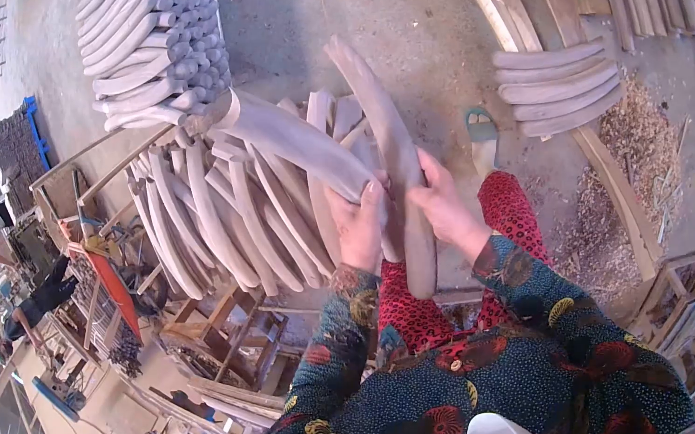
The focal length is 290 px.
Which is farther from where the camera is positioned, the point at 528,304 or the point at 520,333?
the point at 528,304

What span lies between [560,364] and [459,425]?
3.91 inches

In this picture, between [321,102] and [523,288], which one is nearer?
[523,288]

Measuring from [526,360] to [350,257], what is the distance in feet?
0.794

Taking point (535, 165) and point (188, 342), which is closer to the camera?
point (535, 165)

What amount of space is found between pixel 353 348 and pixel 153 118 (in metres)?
0.800

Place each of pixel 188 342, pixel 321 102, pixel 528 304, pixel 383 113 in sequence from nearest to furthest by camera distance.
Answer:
pixel 528 304
pixel 383 113
pixel 321 102
pixel 188 342

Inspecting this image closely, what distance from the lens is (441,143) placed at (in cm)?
95.9

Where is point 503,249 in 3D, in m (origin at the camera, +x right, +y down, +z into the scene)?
(0.197, 0.041, 0.320)

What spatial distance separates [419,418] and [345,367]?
167 millimetres

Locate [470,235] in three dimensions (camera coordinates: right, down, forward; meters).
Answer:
(0.156, 0.024, 0.340)

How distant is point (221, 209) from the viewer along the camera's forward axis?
68.1 cm

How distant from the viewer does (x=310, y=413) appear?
0.827 feet

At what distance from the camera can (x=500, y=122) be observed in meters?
0.866

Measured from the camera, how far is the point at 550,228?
1.025m

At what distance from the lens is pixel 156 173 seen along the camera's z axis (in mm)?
580

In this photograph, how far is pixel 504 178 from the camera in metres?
0.722

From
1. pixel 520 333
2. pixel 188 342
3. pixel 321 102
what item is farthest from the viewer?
pixel 188 342

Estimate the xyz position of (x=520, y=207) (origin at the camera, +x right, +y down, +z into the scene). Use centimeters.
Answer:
(39.2, -2.3, 56.2)

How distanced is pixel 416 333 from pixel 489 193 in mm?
426

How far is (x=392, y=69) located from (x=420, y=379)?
89.9 centimetres

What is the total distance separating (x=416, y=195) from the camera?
0.345m

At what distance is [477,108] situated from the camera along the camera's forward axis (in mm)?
846
